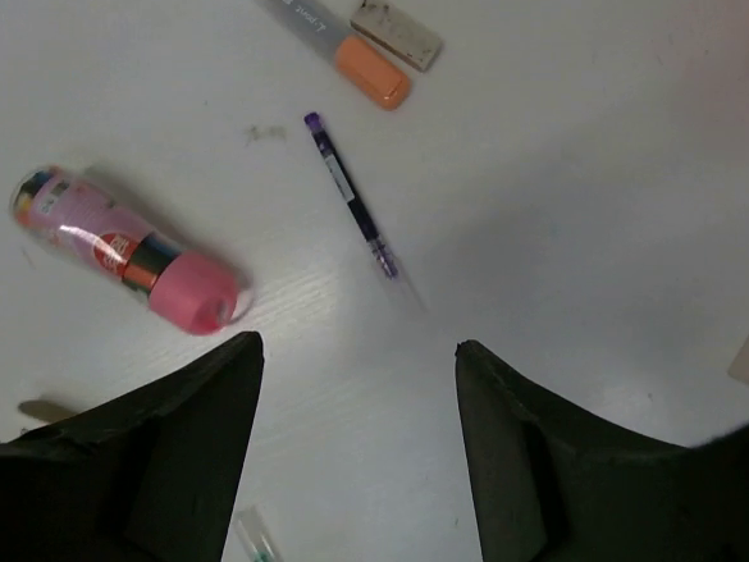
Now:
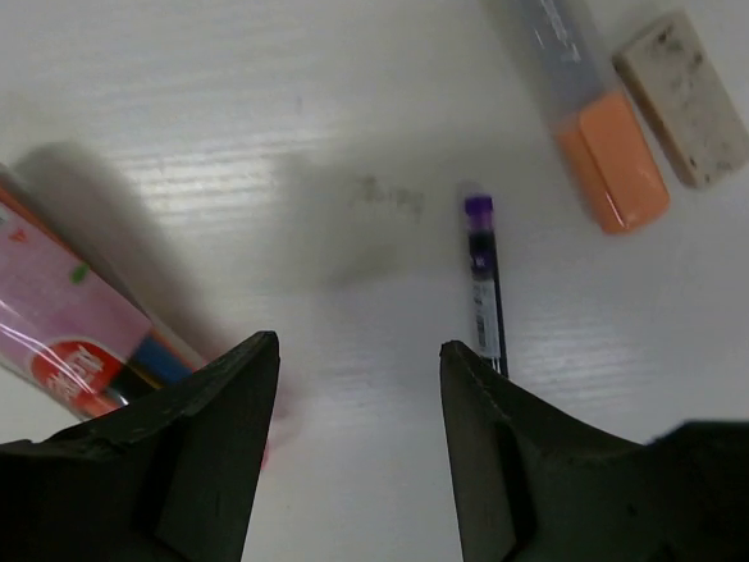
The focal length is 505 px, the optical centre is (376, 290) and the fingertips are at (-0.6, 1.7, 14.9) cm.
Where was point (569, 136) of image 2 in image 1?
[340, 65]
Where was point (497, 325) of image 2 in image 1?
[346, 181]
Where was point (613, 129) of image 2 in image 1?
[356, 52]
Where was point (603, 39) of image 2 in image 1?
[341, 17]
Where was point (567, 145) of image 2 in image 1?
[344, 70]
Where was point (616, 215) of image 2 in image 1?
[382, 96]
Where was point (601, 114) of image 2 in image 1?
[347, 48]
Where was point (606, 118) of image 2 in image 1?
[351, 49]
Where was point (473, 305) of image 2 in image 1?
[330, 174]
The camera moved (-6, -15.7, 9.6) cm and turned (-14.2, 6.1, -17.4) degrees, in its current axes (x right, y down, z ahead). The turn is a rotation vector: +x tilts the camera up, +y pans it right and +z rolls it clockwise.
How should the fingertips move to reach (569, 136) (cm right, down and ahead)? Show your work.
Same point in image 1: (340, 65)
Lens distortion: small
Corrected for the turn = (340, 65) rotated by (14.2, -6.1, 17.4) degrees = (378, -117)
Disparity in y = -117 - 136 = -253 px
Pixels from centre = -117 - 290 = -407 px
Depth = (focal length * move down - pixels from centre * move ahead) / disparity = (505 * (-15.7) - (-407) * 9.6) / (-253) = (-7928.5 - (-3907.2)) / (-253) = -4021.3 / (-253) = 15.9 cm
Right of the camera = (x - centre x) * depth / focal length = (569 - 376) * 15.9 / 505 = 6.1 cm
Down from the camera = (y - centre y) * depth / focal length = (136 - 290) * 15.9 / 505 = -4.8 cm
From the fingertips = (right, down, depth) - fingertips = (6.1, -4.8, 15.9) - (-0.6, 1.7, 14.9) = (6.7, -6.5, 1.0) cm
Would the fingertips close on that exact spot? no
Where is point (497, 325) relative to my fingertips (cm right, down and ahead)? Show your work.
Same point in image 1: (346, 181)
Lens distortion: small
Corrected for the turn = (346, 181) rotated by (14.2, -6.1, 17.4) degrees = (345, 27)
Disparity in y = 27 - 325 = -298 px
Pixels from centre = 27 - 290 = -263 px
Depth = (focal length * move down - pixels from centre * move ahead) / disparity = (505 * (-15.7) - (-263) * 9.6) / (-298) = (-7928.5 - (-2524.8)) / (-298) = -5403.7 / (-298) = 18.1 cm
Right of the camera = (x - centre x) * depth / focal length = (497 - 376) * 18.1 / 505 = 4.3 cm
Down from the camera = (y - centre y) * depth / focal length = (325 - 290) * 18.1 / 505 = 1.3 cm
From the fingertips = (right, down, depth) - fingertips = (4.3, 1.3, 18.1) - (-0.6, 1.7, 14.9) = (4.9, -0.4, 3.2) cm
Would the fingertips close on that exact spot? no
